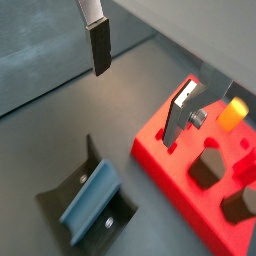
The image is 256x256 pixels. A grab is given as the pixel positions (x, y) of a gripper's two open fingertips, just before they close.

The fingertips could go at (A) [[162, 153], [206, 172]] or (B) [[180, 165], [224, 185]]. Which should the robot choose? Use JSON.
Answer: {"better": "B", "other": "finger_hits_object"}

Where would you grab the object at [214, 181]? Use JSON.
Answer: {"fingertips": [[192, 151], [218, 190]]}

